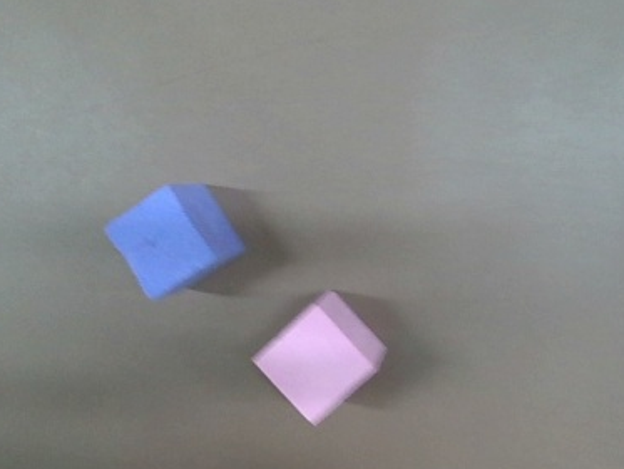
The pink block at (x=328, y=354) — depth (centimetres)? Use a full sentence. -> Looking through the camera, the pink block at (x=328, y=354) is about 43.3 centimetres away.
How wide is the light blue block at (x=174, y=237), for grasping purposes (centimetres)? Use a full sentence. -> Width-wise, the light blue block at (x=174, y=237) comes in at 7.4 centimetres.
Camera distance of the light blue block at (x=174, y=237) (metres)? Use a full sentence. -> The distance between the lens and the light blue block at (x=174, y=237) is 0.426 metres.
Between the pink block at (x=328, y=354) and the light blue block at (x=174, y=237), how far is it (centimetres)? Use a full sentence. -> Measured point to point, the light blue block at (x=174, y=237) and the pink block at (x=328, y=354) are 12.7 centimetres apart.
